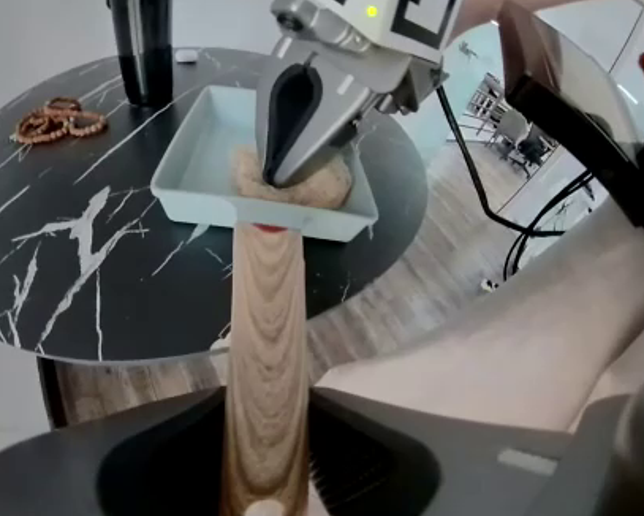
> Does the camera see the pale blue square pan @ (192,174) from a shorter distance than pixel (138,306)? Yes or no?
no
